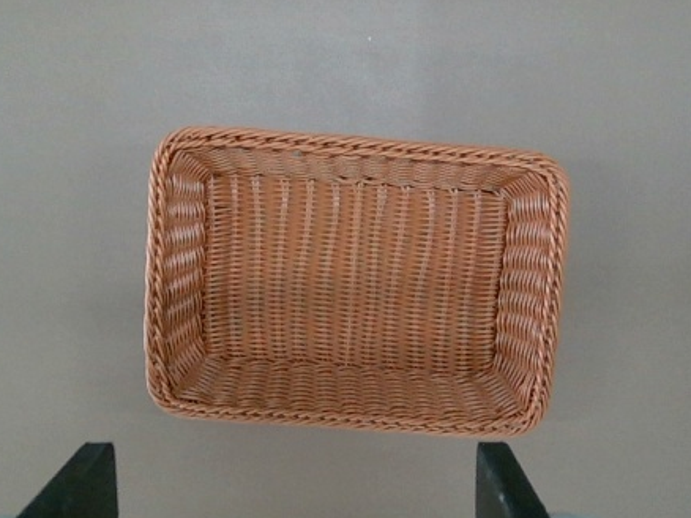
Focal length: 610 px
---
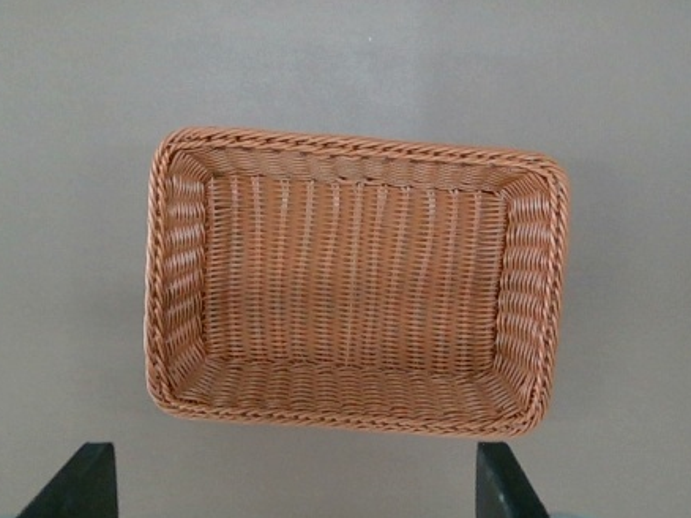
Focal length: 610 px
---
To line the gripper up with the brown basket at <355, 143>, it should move 1.0 inches right and 3.9 inches up.
